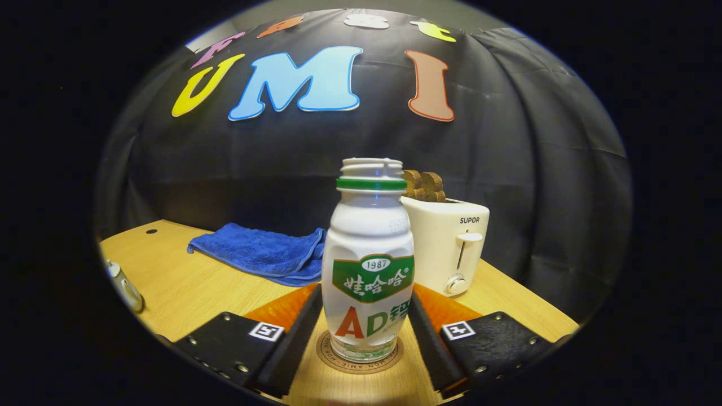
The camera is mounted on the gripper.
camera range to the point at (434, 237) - 19.6 cm.
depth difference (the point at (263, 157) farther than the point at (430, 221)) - 17.3 cm.
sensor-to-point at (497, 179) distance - 40.8 cm.
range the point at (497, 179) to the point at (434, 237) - 39.7 cm.
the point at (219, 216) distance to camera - 40.7 cm.
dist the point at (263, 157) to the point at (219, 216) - 25.3 cm.
